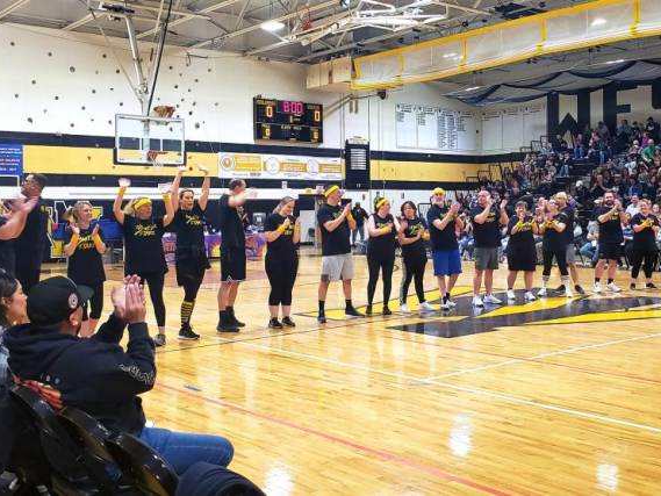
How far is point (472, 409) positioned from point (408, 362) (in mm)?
1709

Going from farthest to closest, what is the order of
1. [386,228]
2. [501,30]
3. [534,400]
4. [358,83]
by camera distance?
[358,83] > [501,30] > [386,228] > [534,400]

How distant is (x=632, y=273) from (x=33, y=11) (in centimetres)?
1536

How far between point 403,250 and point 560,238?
9.69 ft

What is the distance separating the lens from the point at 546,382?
6115 mm

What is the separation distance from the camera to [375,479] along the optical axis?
3.96 m

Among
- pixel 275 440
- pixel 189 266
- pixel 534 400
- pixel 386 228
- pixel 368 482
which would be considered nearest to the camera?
pixel 368 482

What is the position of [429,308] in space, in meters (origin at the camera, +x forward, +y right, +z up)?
(10.45, 1.34, -0.82)

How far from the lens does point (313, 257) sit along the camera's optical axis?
22093 mm

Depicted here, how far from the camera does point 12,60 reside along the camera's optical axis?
1927 centimetres

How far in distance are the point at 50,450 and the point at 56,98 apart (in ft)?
62.0

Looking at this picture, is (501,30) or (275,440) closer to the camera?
(275,440)

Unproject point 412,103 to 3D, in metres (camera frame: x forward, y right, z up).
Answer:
(27.35, 2.93, 5.11)

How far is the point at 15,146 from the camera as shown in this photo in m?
19.4

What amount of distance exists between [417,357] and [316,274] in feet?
31.2

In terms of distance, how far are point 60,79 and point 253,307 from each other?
1173 centimetres

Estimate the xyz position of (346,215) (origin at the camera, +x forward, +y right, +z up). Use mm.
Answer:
(9389, 199, 395)

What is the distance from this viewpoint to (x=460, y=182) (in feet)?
95.1

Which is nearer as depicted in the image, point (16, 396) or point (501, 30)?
point (16, 396)

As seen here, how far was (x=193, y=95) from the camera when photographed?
2230 centimetres

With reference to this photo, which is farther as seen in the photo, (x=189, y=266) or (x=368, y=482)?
(x=189, y=266)

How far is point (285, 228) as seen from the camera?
29.2ft

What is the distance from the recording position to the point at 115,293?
2910 millimetres
